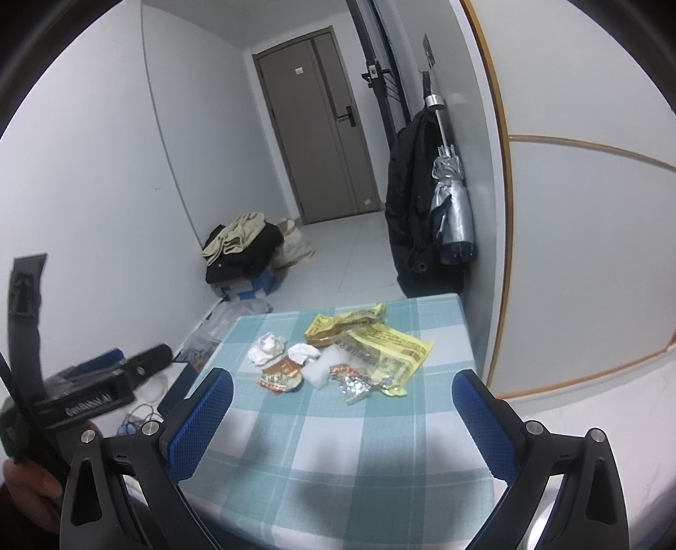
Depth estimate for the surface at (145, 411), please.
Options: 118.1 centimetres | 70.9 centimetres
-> 70.9 centimetres
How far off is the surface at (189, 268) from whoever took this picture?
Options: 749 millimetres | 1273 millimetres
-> 1273 millimetres
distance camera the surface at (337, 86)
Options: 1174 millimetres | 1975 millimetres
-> 1975 millimetres
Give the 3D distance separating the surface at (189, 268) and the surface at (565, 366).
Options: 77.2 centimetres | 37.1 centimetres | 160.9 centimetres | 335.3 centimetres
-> 160.9 centimetres
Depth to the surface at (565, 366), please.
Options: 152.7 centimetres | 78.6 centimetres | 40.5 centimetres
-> 40.5 centimetres
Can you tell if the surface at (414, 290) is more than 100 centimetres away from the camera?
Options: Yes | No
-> No
